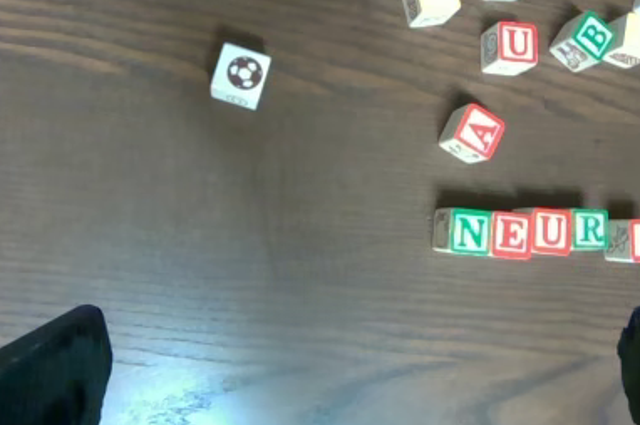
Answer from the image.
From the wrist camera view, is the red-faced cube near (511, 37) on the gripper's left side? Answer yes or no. No.
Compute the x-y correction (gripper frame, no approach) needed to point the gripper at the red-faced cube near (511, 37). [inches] 4.2in right, 1.1in down.
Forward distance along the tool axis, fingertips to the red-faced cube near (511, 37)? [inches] 12.3in.
